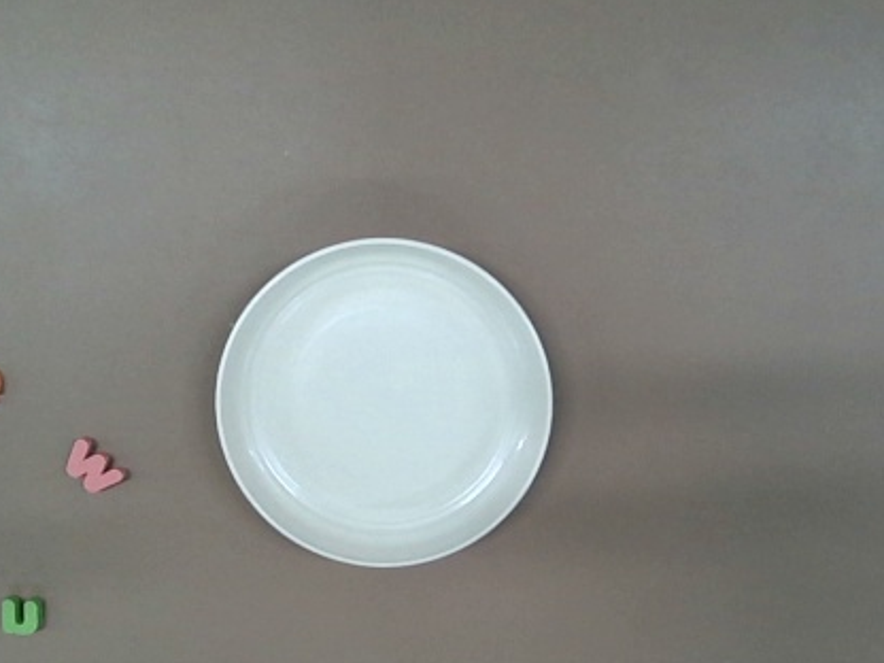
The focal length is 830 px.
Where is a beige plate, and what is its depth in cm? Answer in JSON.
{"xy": [381, 400], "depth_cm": 50.5}
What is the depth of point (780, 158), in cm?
48.4
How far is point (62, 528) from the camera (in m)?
0.527
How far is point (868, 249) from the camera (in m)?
0.494
